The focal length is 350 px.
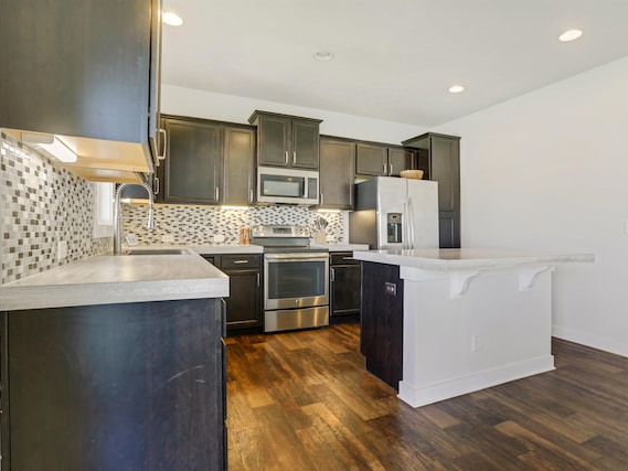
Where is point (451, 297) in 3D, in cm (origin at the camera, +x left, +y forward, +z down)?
(-93, 231, 42)

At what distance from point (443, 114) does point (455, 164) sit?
2.37 feet

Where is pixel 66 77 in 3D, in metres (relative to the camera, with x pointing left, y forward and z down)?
(0.73, 1.06, -0.46)

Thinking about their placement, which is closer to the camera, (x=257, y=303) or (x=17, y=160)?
(x=17, y=160)

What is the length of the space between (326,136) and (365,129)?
0.83 metres

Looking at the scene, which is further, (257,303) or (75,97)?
(257,303)

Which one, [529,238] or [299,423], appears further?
[529,238]

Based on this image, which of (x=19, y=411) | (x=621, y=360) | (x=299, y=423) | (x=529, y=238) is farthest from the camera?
(x=529, y=238)

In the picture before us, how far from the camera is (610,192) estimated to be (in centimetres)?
314

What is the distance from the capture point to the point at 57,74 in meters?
1.05

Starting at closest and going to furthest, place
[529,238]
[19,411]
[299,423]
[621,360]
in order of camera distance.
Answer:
1. [19,411]
2. [299,423]
3. [621,360]
4. [529,238]

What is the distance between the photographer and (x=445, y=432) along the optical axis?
1883mm

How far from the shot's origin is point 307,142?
4214 mm

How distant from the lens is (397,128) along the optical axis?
520 cm

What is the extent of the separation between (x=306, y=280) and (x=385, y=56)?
2422 mm

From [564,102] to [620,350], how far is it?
249cm

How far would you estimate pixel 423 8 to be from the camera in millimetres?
2479

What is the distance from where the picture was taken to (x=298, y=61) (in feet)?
10.9

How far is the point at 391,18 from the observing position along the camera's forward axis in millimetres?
2617

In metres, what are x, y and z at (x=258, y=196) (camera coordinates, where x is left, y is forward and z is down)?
(0.62, 4.03, -0.44)

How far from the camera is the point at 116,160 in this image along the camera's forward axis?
1.56 m

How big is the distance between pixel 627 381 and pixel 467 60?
2.96 meters

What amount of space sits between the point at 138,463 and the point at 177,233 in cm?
320
